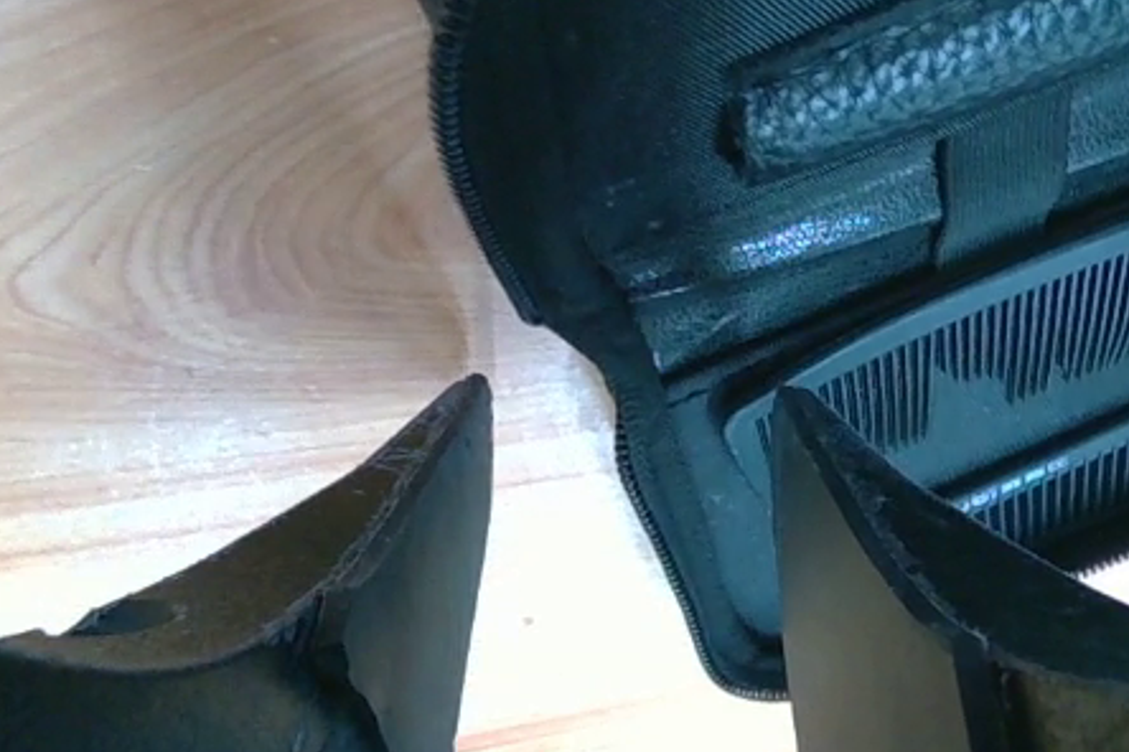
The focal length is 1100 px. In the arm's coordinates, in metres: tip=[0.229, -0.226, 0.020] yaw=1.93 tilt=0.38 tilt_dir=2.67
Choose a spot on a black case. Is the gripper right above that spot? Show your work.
Black case: at (1066, 13)
Where the gripper would land: (622, 388)
Offset right in the picture ≈ 0.052 m
Offset up in the picture ≈ 0.052 m
Picture right, in the arm's axes = (cos(yaw), sin(yaw)) = (cos(1.93), sin(1.93)) = (-0.352, 0.936)
Picture up, in the arm's axes = (-sin(yaw), cos(yaw)) = (-0.936, -0.352)
Move = offset right · picture right + offset up · picture up = 0.052 · (-0.352, 0.936) + 0.052 · (-0.936, -0.352) = (-0.067, 0.030) m
Target = tip + move = (0.229, -0.226) + (-0.067, 0.030) = (0.162, -0.196) m
Length of the move = √((-0.067)² + 0.030²) = 0.073 m
Lined up (within 0.02 m)? 0.073 ≥ 0.02, so no
